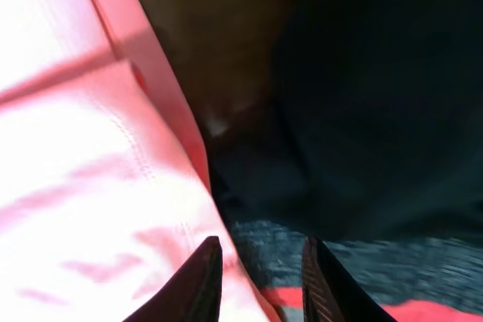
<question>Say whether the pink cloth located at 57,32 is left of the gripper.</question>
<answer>yep</answer>
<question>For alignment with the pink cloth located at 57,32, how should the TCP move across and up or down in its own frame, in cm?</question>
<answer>7.7 cm left, then 6.0 cm up</answer>
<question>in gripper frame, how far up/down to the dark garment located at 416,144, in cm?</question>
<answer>2.3 cm up</answer>
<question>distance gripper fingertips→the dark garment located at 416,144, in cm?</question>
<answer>6.9 cm</answer>
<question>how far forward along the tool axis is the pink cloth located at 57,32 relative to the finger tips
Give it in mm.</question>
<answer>53 mm</answer>
